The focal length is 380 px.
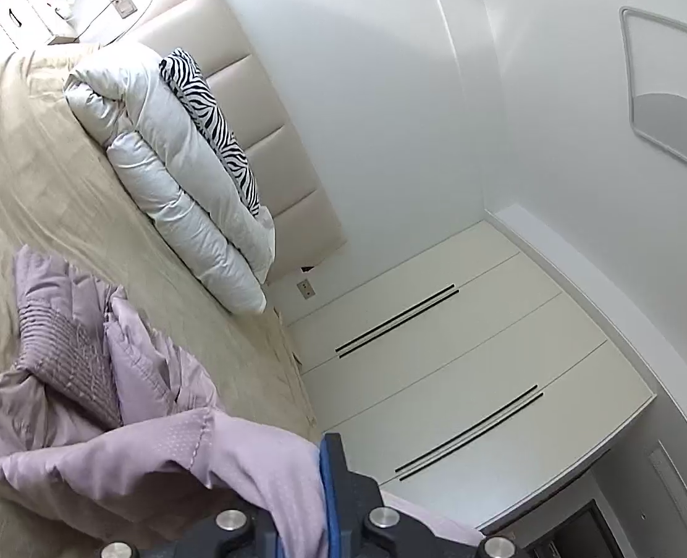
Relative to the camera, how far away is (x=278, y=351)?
162.5cm

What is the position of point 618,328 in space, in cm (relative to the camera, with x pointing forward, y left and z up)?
(200.1, -182.8, -22.7)

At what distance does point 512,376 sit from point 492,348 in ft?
0.78

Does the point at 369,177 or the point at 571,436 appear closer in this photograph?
the point at 571,436

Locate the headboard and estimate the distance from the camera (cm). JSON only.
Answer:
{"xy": [265, 121], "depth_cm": 184.1}

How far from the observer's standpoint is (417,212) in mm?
2773

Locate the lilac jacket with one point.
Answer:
(104, 387)

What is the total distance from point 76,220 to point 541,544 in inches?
163.65

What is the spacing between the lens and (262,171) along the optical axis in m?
1.96

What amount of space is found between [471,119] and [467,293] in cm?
127.6

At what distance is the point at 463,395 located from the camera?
214.4 centimetres

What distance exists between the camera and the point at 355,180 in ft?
7.92

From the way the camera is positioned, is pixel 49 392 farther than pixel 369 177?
No

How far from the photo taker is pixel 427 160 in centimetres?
254.9

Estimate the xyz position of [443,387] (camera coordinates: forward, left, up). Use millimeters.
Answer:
(2221, -630, -653)

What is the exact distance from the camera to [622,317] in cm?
204.9

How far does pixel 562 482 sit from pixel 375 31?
9.197 ft

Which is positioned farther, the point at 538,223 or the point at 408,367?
the point at 538,223

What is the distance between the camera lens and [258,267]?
1246mm
